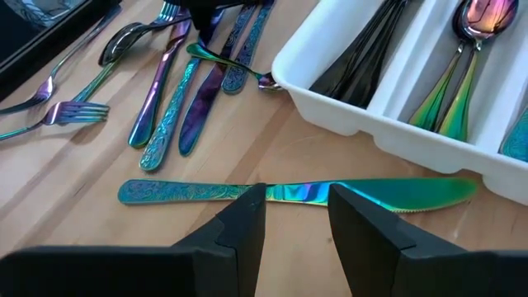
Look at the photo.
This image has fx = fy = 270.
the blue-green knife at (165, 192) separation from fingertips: 11.2 cm
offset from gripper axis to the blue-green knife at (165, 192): left 8.1 cm; down 3.5 cm
